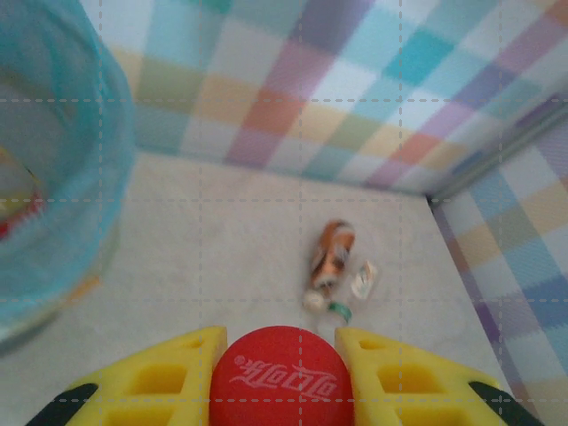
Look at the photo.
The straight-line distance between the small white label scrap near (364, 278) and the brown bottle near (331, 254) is 0.07 m.
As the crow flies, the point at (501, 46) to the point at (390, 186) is 0.39 m.
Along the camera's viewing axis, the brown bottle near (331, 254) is 0.59 m out.
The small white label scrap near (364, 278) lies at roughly 0.58 m from the camera.
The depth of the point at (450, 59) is 0.56 m.
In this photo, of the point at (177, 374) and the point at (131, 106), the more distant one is the point at (131, 106).
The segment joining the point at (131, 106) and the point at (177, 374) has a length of 0.25 m.
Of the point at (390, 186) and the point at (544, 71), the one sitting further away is the point at (390, 186).
